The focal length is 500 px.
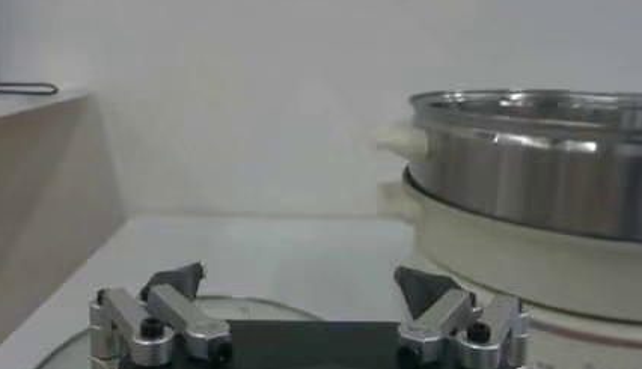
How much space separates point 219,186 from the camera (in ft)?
2.566

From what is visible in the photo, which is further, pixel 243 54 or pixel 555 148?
pixel 243 54

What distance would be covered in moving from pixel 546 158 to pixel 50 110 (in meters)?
0.713

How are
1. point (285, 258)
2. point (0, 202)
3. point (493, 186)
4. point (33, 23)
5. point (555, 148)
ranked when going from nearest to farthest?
1. point (555, 148)
2. point (493, 186)
3. point (285, 258)
4. point (33, 23)
5. point (0, 202)

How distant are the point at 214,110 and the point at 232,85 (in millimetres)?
49

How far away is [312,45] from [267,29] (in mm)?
72

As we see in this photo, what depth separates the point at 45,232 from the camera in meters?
0.802

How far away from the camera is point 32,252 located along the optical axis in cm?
81.2

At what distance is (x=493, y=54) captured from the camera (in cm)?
74.0

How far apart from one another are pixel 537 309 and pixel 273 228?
1.398ft

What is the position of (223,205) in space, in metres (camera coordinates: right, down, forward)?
(-0.157, 0.033, 0.788)

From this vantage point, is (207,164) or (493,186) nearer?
(493,186)

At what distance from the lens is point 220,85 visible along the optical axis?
29.23 inches

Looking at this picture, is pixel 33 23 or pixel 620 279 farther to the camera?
pixel 33 23

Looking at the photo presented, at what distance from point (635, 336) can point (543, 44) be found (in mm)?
504

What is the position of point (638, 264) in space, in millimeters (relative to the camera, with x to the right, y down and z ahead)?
(202, 50, 335)

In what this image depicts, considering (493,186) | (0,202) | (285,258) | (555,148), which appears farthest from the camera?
(0,202)

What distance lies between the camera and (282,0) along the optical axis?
0.712 metres

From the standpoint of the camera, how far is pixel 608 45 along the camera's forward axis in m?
0.721

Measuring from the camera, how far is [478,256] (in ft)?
1.286

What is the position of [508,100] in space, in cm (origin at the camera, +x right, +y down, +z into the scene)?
(20.3, -9.2, 55.0)

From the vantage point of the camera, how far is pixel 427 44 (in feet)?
2.409

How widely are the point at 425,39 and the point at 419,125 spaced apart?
0.345 metres
